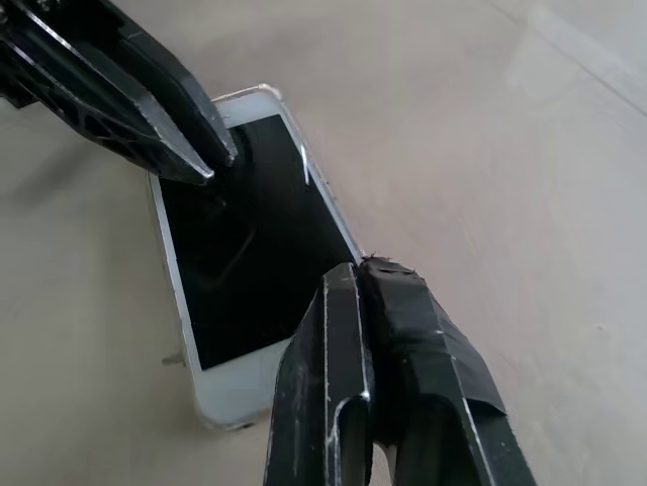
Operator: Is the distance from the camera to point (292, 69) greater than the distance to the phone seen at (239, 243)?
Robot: yes
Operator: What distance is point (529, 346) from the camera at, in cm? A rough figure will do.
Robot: 12 centimetres
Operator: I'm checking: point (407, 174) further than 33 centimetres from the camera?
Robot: no
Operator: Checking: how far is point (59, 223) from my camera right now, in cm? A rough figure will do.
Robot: 14 centimetres
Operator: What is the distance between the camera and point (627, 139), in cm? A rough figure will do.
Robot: 16 centimetres
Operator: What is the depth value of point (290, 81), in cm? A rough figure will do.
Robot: 18 centimetres
